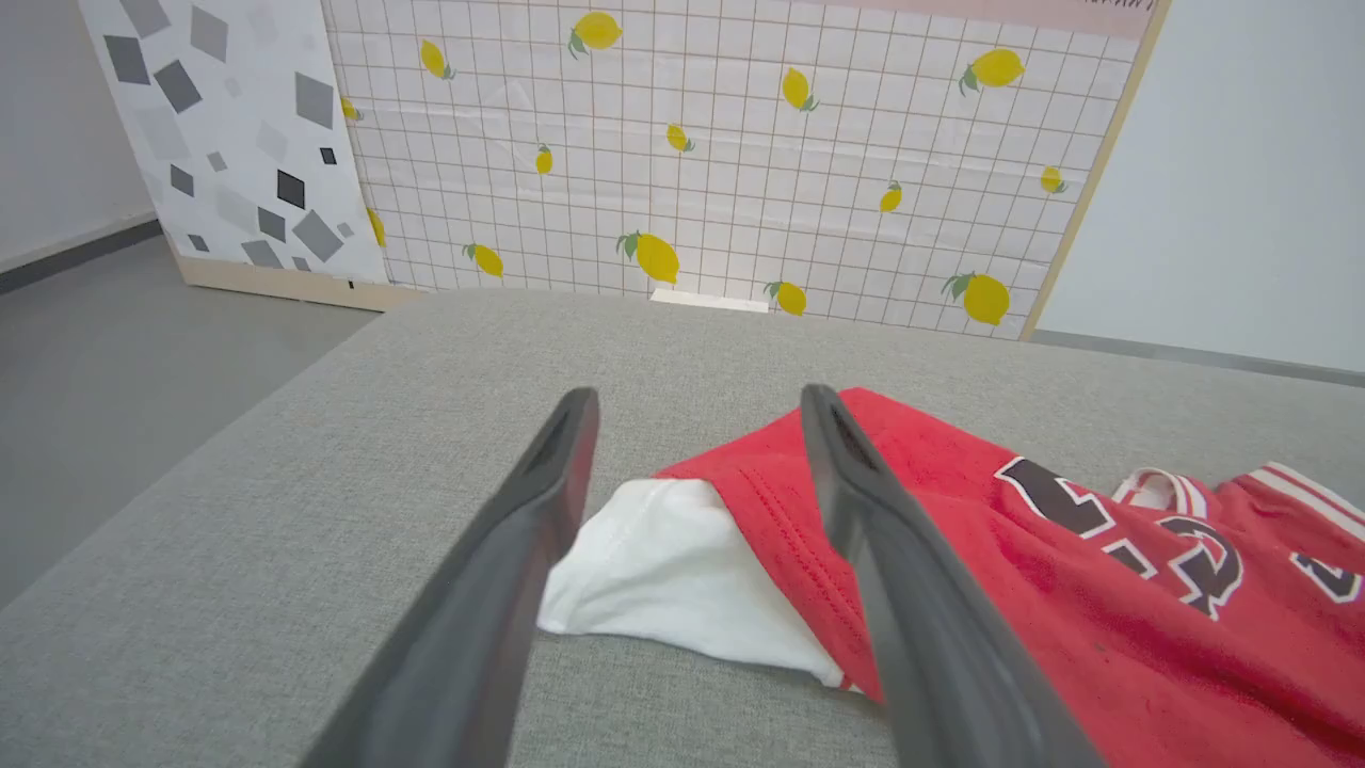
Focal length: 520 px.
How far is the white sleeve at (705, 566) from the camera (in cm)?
19.5
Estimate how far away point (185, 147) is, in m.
0.967
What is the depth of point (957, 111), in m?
0.761
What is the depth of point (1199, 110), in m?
0.851
